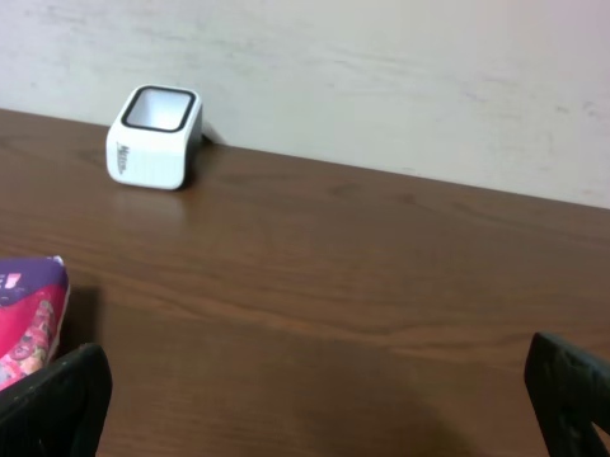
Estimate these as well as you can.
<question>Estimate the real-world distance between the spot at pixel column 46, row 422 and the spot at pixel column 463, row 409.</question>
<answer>around 27.8 centimetres</answer>
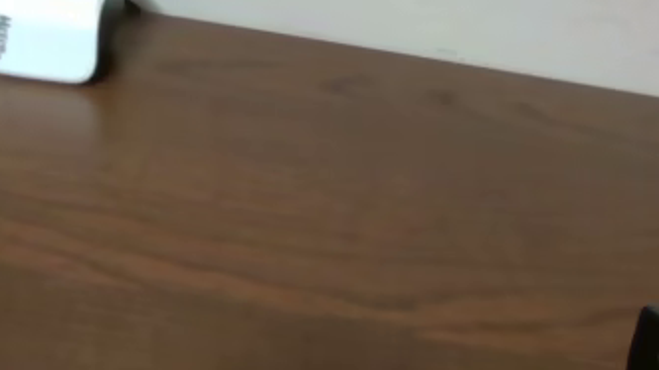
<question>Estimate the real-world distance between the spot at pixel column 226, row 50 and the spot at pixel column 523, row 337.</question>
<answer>around 34.8 centimetres</answer>
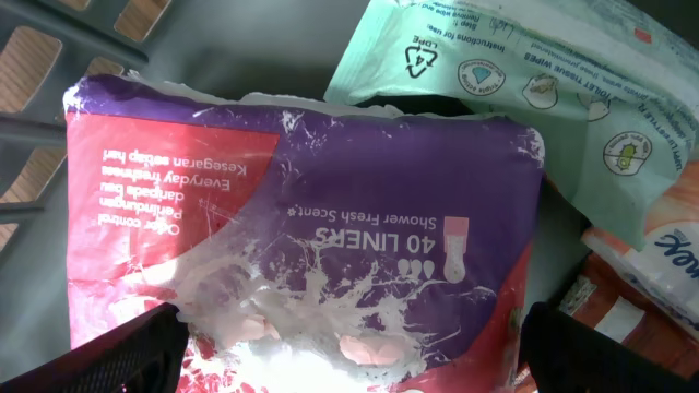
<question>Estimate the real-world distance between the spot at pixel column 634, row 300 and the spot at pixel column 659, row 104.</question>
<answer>around 7.4 centimetres</answer>
